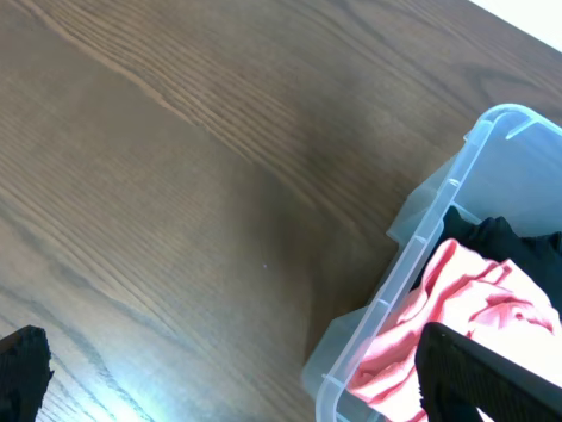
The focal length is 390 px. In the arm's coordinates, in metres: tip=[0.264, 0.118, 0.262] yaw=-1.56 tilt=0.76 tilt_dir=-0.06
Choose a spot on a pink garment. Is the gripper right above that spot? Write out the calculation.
Pink garment: pixel (461, 290)
Where the gripper would land: (200, 333)
Error right in the image: about 0.169 m
Error up in the image: about 0.030 m
Image right, in the arm's axes = (cos(yaw), sin(yaw)) = (cos(-1.56), sin(-1.56)) = (0.011, -1.000)
Image up, in the arm's axes = (-sin(yaw), cos(yaw)) = (1.000, 0.011)
Move = error right * image right + error up * image up = 0.169 * (0.011, -1.000) + 0.030 * (1.000, 0.011) = (0.032, -0.169) m
New position = tip + move = (0.264, 0.118) + (0.032, -0.169) = (0.296, -0.051) m
Length of the move = sqrt(0.032^2 + (-0.169)^2) = 0.172 m
Lined up (within 0.02 m)? 0.172 >= 0.02, so no
